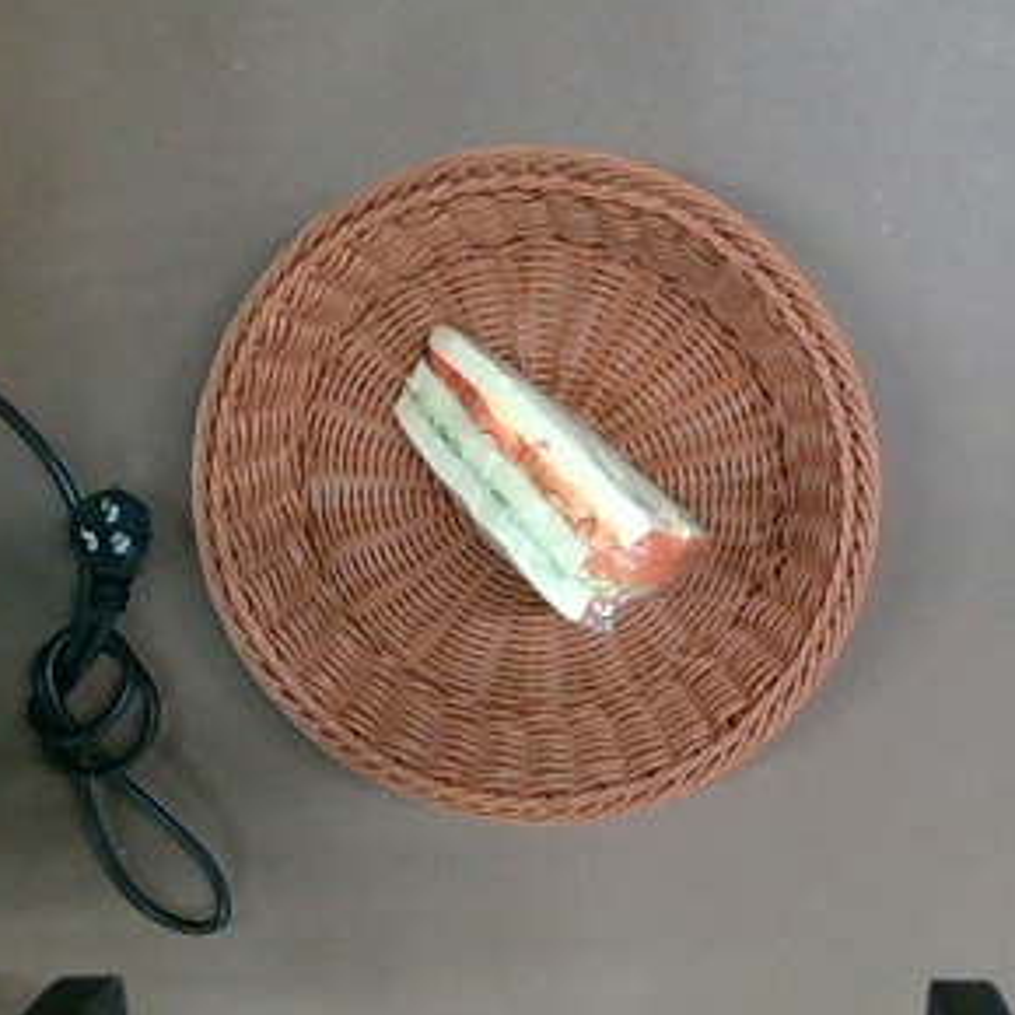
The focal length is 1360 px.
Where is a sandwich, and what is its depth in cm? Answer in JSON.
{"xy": [540, 477], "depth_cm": 53.2}
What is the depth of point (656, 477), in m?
0.613
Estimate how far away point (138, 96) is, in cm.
58.7
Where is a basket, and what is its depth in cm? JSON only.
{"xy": [323, 617], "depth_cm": 62.3}
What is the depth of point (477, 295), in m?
0.595
